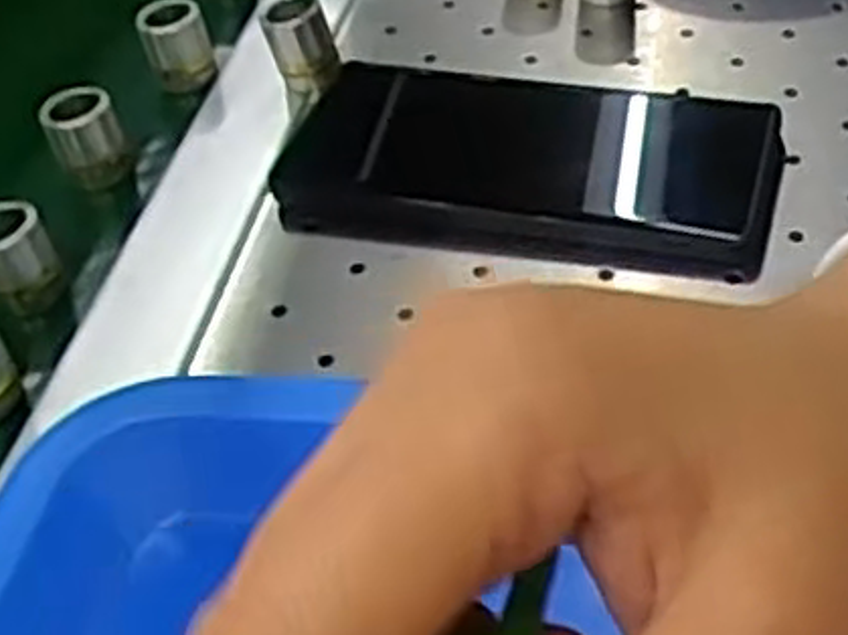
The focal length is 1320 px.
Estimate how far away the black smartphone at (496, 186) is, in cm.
45.4
